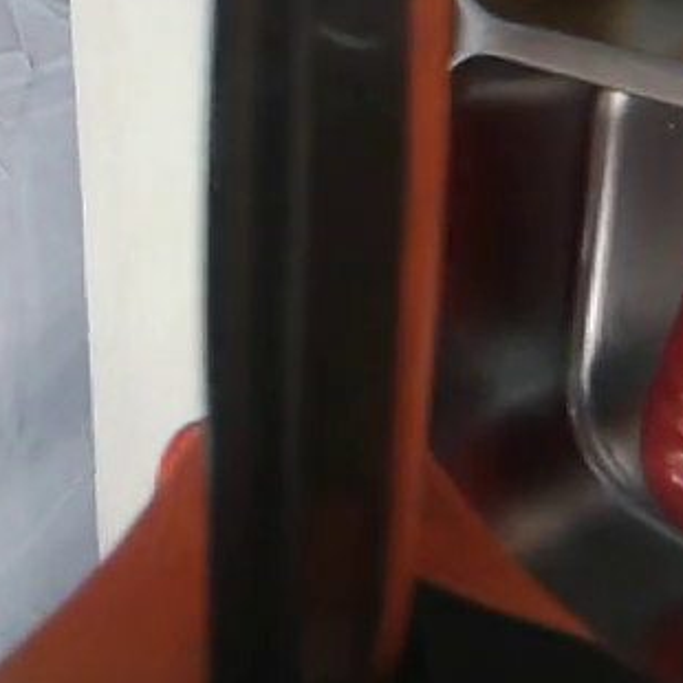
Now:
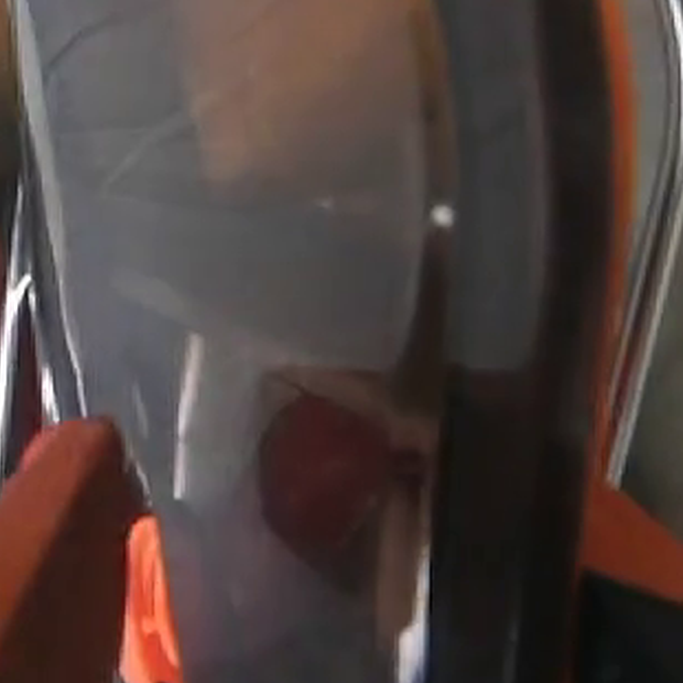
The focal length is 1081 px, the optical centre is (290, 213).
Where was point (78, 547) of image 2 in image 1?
on the gripper
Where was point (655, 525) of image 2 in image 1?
on the gripper
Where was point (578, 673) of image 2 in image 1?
on the gripper
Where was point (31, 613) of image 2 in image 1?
on the gripper
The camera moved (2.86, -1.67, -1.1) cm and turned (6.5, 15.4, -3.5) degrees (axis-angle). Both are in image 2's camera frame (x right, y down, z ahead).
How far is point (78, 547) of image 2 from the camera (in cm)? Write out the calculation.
In image 1: it moves with the camera, so can't triangulate
Depth: about 9.8 cm
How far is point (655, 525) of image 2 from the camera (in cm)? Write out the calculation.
In image 1: it moves with the camera, so can't triangulate
Depth: about 9.1 cm
